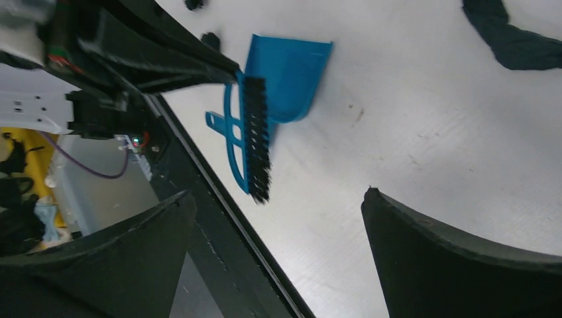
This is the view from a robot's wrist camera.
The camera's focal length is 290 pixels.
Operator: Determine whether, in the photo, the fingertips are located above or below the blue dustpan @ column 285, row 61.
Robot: below
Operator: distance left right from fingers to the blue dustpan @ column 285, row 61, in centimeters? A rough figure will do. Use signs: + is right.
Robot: 1
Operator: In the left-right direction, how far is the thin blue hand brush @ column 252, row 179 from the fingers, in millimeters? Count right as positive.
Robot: -20
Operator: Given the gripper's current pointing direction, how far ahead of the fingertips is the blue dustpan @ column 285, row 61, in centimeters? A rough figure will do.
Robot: 27
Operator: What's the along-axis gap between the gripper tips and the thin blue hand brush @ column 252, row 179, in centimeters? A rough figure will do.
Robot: 6
